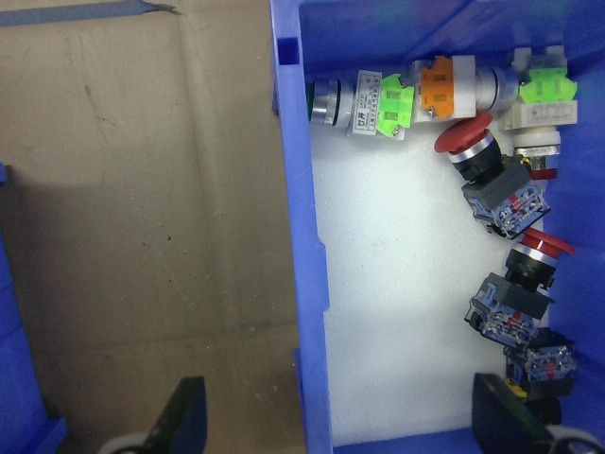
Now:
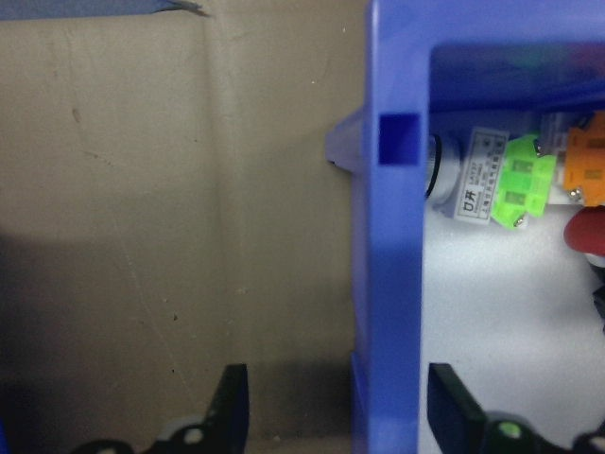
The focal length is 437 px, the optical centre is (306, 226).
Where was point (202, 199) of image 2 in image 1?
[184, 145]
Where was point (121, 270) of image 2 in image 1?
[127, 203]
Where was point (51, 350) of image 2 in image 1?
[75, 270]
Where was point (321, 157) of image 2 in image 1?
[269, 111]
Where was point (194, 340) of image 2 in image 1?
[185, 253]
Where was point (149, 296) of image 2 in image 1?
[149, 222]
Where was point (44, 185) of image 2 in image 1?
[65, 143]
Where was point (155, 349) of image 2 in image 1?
[156, 263]
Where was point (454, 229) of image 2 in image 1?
[360, 148]
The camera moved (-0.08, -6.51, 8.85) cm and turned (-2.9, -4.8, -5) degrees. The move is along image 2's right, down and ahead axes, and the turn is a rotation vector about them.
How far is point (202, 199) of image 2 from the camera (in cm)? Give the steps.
Same point in image 1: (184, 145)
Lens distortion: small
Corrected for the turn = (184, 145) rotated by (2.9, 4.8, 5) degrees = (230, 115)
Shift in y = 115 - 199 = -84 px
Pixels from centre = 115 - 226 = -111 px
Depth = (focal length * move down - pixels from centre * move ahead) / shift = (437 * (-6.51) - (-111) * 8.85) / (-84) = (-2844.87 - (-982.35)) / (-84) = -1862.52 / (-84) = 22.2 cm
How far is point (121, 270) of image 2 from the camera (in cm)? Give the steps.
Same point in image 1: (127, 203)
Lens distortion: small
Corrected for the turn = (127, 203) rotated by (2.9, 4.8, 5) degrees = (171, 168)
Shift in y = 168 - 270 = -102 px
Pixels from centre = 168 - 226 = -58 px
Depth = (focal length * move down - pixels from centre * move ahead) / shift = (437 * (-6.51) - (-58) * 8.85) / (-102) = (-2844.87 - (-513.3)) / (-102) = -2331.57 / (-102) = 22.9 cm
